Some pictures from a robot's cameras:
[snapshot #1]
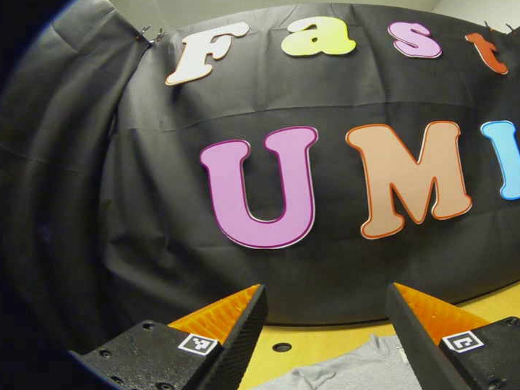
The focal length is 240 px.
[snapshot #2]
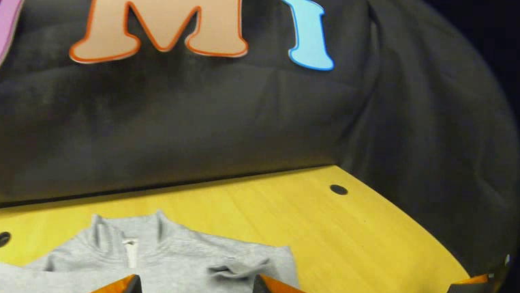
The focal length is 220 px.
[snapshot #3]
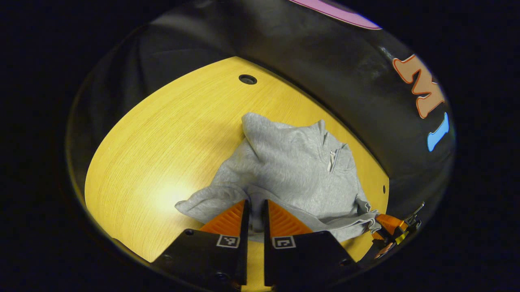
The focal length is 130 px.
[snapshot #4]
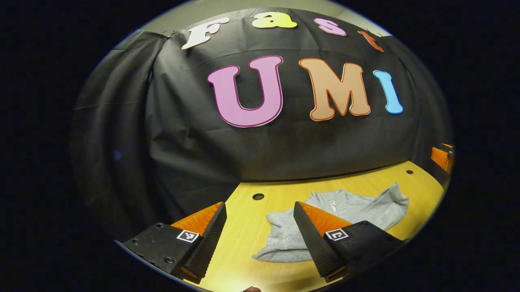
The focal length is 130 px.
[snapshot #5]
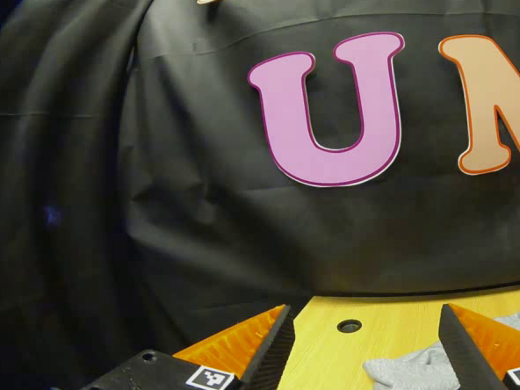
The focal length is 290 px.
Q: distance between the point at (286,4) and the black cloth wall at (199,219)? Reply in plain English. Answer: approx 53.2 cm
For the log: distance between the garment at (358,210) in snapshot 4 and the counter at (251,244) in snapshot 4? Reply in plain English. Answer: About 35.6 cm, straight-line.
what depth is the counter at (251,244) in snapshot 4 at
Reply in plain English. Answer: 27.0 cm, roughly.
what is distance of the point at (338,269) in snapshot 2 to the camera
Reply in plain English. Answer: About 28.9 cm.
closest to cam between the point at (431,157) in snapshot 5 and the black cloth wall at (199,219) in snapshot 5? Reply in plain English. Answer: The point at (431,157) in snapshot 5 is nearer the lens.
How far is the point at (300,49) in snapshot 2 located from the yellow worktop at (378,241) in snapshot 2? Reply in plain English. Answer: Approximately 49.1 cm.
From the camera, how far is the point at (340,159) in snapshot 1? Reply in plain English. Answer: I'd say 51.8 cm.
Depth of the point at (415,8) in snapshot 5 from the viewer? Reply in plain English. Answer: That's 33.2 cm.
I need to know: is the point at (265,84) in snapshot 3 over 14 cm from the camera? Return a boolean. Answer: true
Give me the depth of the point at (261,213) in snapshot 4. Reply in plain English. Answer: It's about 40.5 cm away.
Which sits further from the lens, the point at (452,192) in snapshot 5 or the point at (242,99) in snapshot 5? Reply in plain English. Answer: The farther one is the point at (242,99) in snapshot 5.
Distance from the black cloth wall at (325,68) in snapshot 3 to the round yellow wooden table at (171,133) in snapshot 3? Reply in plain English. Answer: About 39.7 cm.
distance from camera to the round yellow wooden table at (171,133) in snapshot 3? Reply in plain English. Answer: Close to 19.5 cm.
